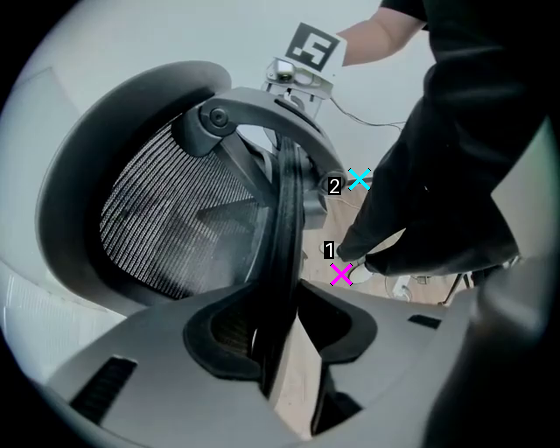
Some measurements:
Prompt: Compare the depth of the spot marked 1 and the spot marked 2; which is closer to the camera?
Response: The spot marked 1

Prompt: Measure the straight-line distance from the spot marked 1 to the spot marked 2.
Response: Approx. 114.4 centimeters

